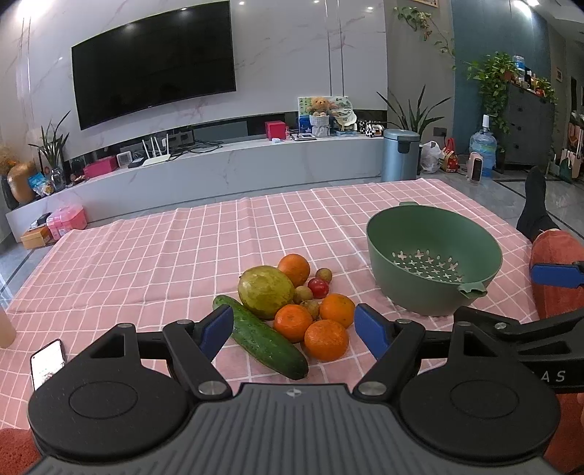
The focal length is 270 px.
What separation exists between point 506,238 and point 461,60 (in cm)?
233.3

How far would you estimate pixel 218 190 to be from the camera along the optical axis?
1737 mm

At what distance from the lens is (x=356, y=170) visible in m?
1.860

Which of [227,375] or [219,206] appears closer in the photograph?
[227,375]

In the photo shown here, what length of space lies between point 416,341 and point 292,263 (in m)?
0.283

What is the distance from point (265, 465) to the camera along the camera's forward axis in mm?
41

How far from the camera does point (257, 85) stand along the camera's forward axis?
1.648 metres

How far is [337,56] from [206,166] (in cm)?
122.3

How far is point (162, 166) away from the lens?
61.48 inches

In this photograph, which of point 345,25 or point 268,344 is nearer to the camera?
point 268,344

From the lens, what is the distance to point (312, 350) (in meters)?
0.259

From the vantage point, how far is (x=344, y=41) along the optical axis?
1.560m

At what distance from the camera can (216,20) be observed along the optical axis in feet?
4.138

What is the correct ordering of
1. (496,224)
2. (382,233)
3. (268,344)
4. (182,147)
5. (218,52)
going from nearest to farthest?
(268,344) < (382,233) < (496,224) < (218,52) < (182,147)

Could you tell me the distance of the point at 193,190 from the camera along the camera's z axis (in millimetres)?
1696

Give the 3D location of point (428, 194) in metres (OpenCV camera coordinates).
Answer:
(0.352, -0.129, 0.640)

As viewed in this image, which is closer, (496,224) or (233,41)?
(496,224)

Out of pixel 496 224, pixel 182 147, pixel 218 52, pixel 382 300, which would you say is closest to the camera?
pixel 382 300

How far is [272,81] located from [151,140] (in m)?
0.944

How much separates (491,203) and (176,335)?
2.038m

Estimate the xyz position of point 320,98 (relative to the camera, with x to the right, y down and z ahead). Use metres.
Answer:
(0.194, -1.034, 1.745)

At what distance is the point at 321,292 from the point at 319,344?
98 millimetres

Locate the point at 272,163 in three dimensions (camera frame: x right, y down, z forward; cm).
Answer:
(-13.4, -52.3, 171.9)
